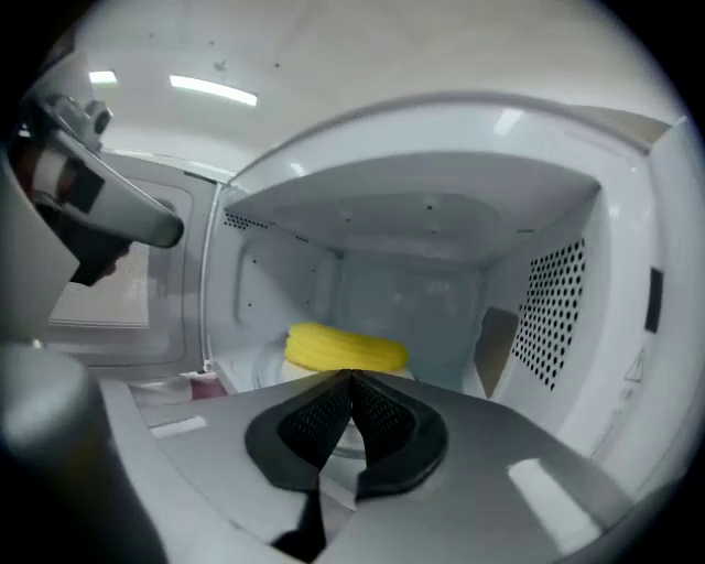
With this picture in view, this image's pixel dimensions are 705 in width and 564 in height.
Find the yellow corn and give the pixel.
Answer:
[345,346]

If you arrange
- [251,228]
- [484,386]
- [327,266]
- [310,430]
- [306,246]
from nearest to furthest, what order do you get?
[310,430] < [484,386] < [251,228] < [306,246] < [327,266]

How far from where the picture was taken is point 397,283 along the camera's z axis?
0.300 meters

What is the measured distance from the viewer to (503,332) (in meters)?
0.118

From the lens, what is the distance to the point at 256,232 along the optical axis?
193 mm

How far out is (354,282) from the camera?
352 mm

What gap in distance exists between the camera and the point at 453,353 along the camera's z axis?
241 mm

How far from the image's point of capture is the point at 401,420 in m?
0.063

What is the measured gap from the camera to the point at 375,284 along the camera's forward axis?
326 mm

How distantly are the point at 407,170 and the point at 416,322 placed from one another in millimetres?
260

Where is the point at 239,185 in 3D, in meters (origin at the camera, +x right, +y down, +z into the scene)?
(-0.108, -0.096, 0.126)

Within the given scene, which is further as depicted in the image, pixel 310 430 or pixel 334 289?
pixel 334 289

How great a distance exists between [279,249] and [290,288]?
0.069 meters

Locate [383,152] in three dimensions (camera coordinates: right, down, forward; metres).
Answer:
(0.013, -0.056, 0.058)

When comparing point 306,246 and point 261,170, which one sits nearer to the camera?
point 261,170

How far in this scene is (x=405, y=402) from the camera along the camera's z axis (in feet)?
0.213

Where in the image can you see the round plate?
(270, 361)

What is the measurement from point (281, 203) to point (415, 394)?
0.535ft

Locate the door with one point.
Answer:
(121, 297)
